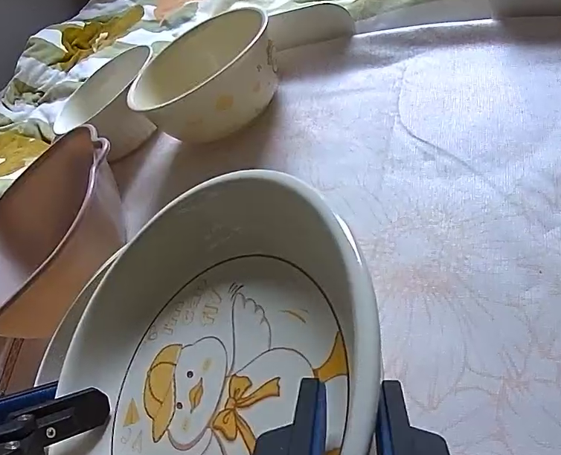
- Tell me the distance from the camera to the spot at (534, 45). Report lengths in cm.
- About 24.6 centimetres.
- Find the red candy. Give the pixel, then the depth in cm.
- I can't spot any red candy.
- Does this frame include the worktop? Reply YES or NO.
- YES.
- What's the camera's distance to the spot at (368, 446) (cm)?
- About 9.0 centimetres.
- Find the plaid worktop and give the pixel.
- No plaid worktop in view, so I can't say.
